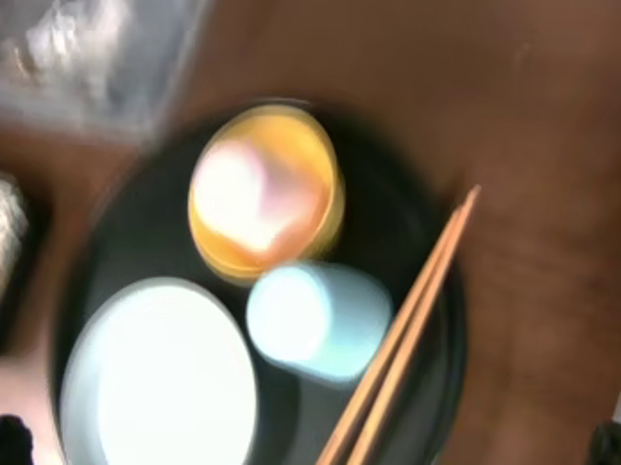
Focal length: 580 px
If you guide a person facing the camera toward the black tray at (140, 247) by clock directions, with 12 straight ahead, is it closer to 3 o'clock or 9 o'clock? 3 o'clock.
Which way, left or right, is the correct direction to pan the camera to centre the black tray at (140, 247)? Left.
